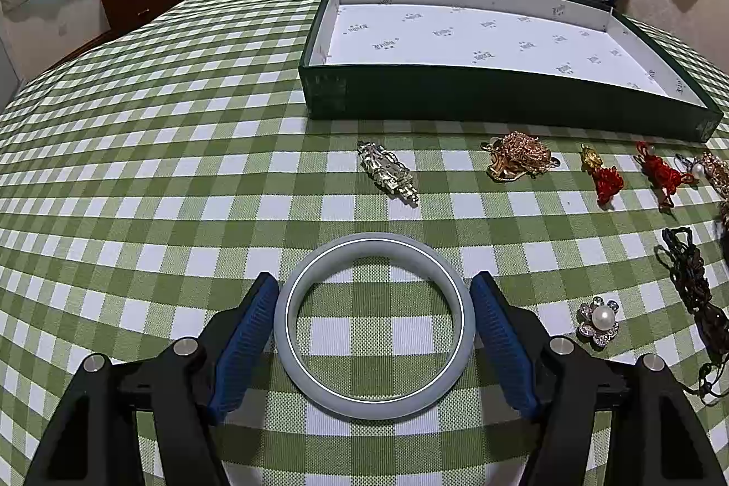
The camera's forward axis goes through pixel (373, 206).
Output the position of the pearl flower relative to the camera: x, y, z in cm, axes x right, y down, z forward. (9.0, 5.2, 10.8)
